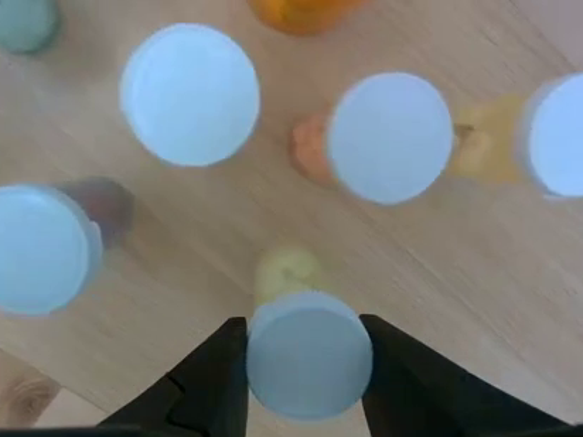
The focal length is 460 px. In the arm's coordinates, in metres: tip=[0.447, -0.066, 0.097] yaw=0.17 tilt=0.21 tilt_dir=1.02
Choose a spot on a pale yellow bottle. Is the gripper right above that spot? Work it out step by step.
Pale yellow bottle: pixel (310, 355)
Spot straight below the gripper: (299, 339)
Offset right in the image ≈ -0.002 m
Offset up in the image ≈ 0.003 m
Image right, in the arm's axes = (cos(yaw), sin(yaw)) = (cos(0.17), sin(0.17)) = (0.986, 0.169)
Image up, in the arm's axes = (-sin(yaw), cos(yaw)) = (-0.169, 0.986)
Move = offset right · image right + offset up · image up = -0.002 · (0.986, 0.169) + 0.003 · (-0.169, 0.986) = (-0.002, 0.003) m
New position = tip + move = (0.447, -0.066) + (-0.002, 0.003) = (0.445, -0.063) m
Distance to move = √((-0.002)² + 0.003²) = 0.004 m
Lined up (within 0.02 m)? 0.004 < 0.02, so yes
